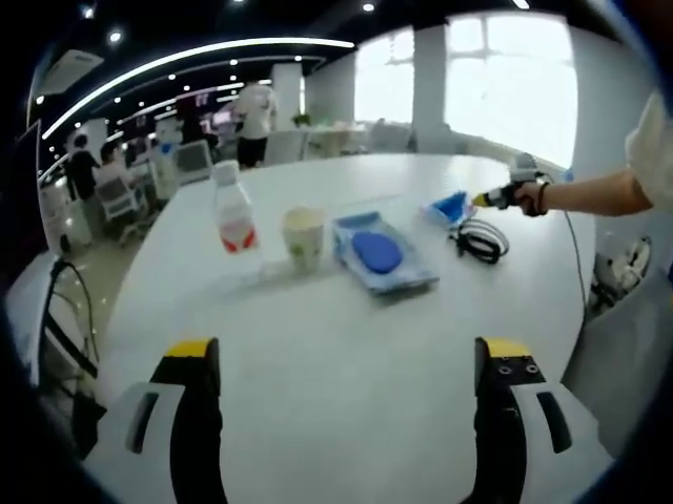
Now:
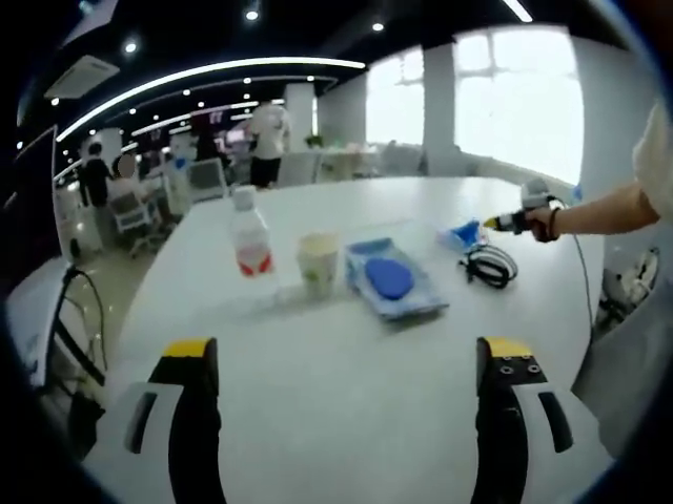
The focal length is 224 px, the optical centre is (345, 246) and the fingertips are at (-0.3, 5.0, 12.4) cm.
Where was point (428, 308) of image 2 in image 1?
[418, 282]
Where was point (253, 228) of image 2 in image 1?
[236, 203]
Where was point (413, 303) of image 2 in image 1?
[402, 277]
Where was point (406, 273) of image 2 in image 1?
[394, 246]
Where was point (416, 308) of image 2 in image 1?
[406, 282]
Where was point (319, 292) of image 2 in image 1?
[305, 266]
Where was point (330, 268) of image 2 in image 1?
[317, 242]
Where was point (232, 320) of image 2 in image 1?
[219, 300]
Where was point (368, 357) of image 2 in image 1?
[357, 333]
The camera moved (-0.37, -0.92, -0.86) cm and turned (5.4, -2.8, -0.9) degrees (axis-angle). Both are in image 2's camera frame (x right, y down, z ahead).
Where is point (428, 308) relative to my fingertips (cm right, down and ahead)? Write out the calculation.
Match in image 1: (418, 282)
Lens distortion: small
Corrected for the turn = (418, 282) rotated by (-5.4, 2.8, 0.9) degrees = (431, 306)
Parallax in x = 431 − 428 = 3 px, too small to triangulate
Estimated depth ≈ 28.4 cm
Right of the camera ≈ 11.4 cm
Down from the camera ≈ 8.5 cm
From the fingertips = (right, down, depth) − fingertips = (11.4, 8.5, 28.4) − (-0.3, 5.0, 12.4) = (11.7, 3.5, 16.0) cm
Between the fingers? no
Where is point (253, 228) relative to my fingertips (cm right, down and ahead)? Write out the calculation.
Match in image 1: (236, 203)
Lens distortion: small
Corrected for the turn = (236, 203) rotated by (-5.4, 2.8, 0.9) degrees = (251, 224)
Parallax in y = 224 − 228 = -4 px, too small to triangulate
Estimated depth ≈ 25.9 cm
Right of the camera ≈ -11.3 cm
Down from the camera ≈ -2.2 cm
From the fingertips = (right, down, depth) − fingertips = (-11.3, -2.2, 25.9) − (-0.3, 5.0, 12.4) = (-11.0, -7.2, 13.5) cm
Between the fingers? no
